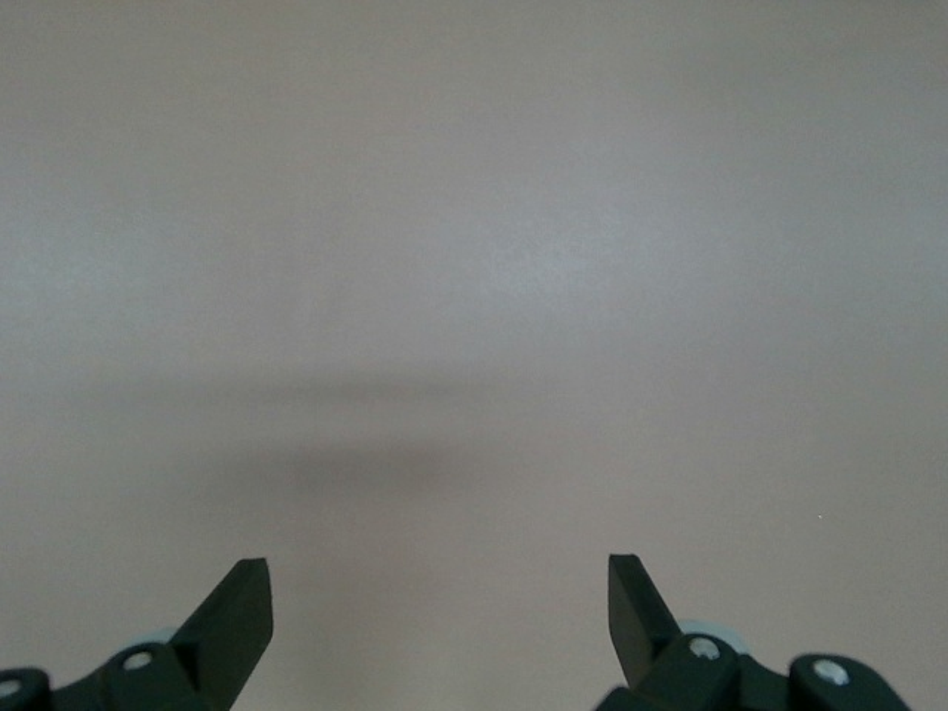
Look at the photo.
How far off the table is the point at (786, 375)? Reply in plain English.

It's 0 mm up.

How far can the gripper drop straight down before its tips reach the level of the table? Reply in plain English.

I'd estimate 439 mm.

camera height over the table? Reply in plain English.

It's 595 mm up.

